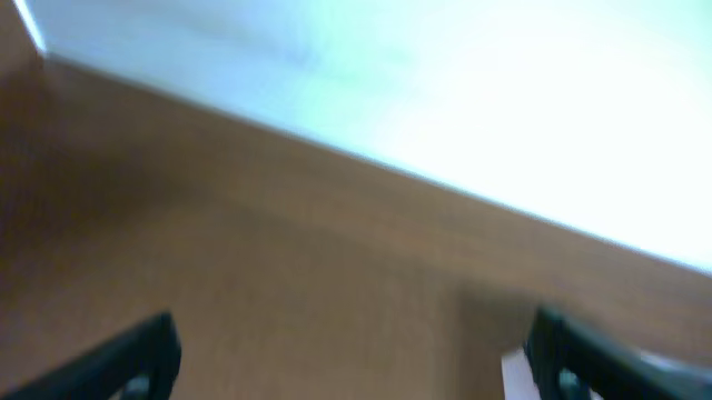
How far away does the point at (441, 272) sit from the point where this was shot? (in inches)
17.8 inches
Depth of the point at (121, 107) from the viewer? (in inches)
20.0 inches
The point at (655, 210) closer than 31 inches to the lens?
yes
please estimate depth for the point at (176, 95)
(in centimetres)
54.6 centimetres
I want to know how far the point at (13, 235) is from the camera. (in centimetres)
37.0 centimetres
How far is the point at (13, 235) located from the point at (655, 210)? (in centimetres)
79.7 centimetres
